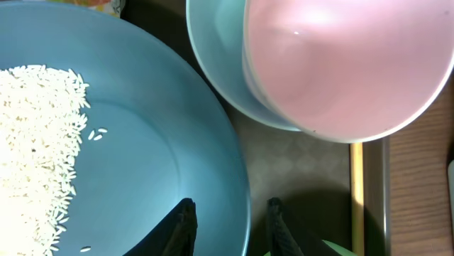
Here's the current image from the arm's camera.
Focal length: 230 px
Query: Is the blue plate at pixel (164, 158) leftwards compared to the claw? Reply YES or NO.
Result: YES
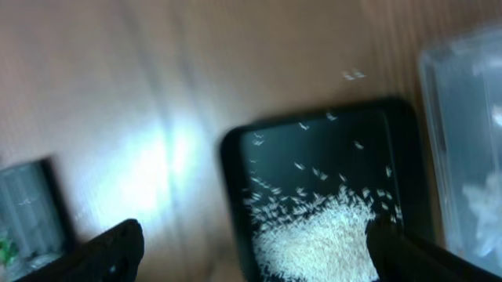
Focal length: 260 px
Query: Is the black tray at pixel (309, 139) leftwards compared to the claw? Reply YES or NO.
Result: NO
